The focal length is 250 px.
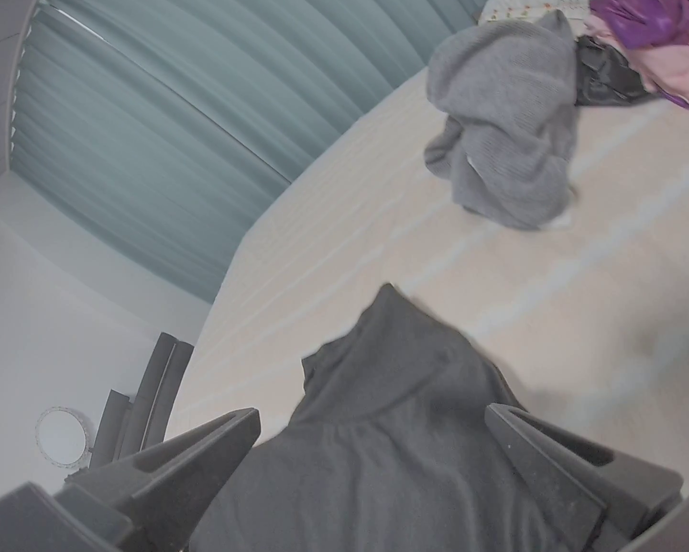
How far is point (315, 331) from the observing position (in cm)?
30.7

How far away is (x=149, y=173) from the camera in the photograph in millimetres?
1359

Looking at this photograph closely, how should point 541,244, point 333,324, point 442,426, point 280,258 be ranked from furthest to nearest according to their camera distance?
point 280,258, point 333,324, point 541,244, point 442,426

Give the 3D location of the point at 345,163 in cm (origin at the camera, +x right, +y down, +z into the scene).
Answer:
(-0.1, -31.7, 66.7)

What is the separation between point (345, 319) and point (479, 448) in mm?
187

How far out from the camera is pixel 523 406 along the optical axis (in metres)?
0.107

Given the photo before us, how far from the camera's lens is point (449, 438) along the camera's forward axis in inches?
4.67

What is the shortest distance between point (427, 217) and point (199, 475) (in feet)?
0.903

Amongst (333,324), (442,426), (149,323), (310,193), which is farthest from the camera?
(149,323)

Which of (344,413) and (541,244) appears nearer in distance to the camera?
(541,244)

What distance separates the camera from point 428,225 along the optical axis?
9.95 inches

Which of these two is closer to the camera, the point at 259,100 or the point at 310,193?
the point at 310,193

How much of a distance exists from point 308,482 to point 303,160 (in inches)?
57.46

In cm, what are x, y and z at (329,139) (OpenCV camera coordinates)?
(-9.2, -74.2, 125.8)

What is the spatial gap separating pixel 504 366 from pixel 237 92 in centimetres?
154.6

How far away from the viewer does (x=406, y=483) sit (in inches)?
4.84

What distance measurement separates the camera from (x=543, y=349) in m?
0.115

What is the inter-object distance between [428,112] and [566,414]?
1.752 feet

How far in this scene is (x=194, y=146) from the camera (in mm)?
1271

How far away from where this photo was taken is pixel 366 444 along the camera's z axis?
0.515 ft

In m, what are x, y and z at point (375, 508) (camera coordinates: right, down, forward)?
(0.018, 0.156, 0.126)

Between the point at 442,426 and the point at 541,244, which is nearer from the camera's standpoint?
the point at 442,426

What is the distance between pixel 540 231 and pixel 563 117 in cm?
12.1
